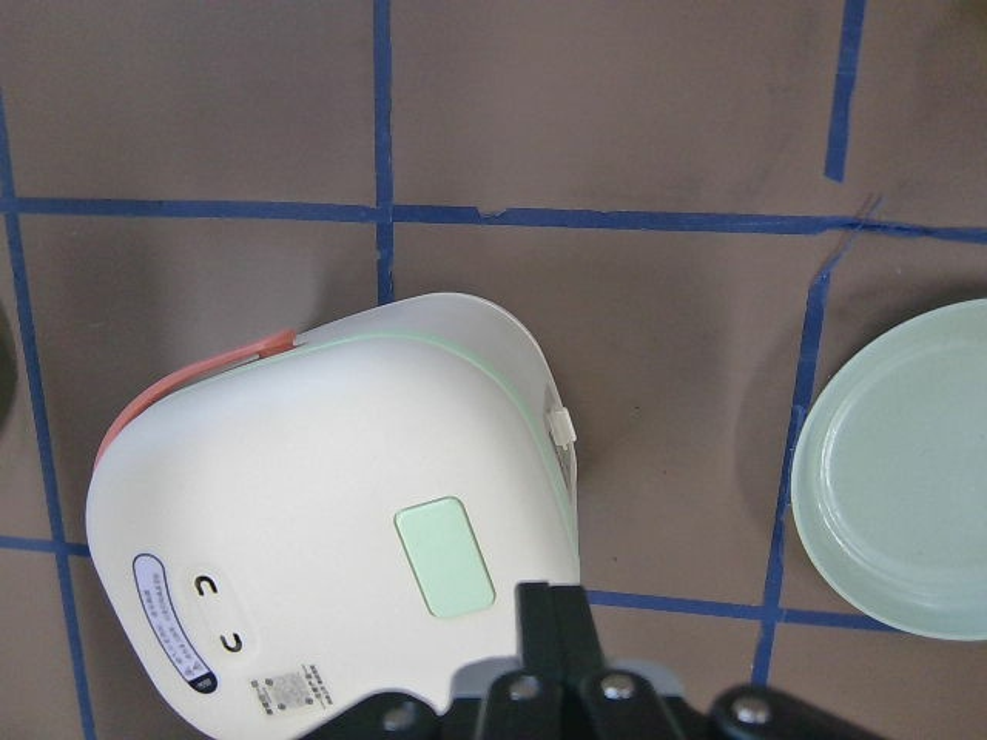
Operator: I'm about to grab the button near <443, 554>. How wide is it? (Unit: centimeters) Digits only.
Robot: 2.5
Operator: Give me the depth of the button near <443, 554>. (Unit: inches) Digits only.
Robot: 10.0
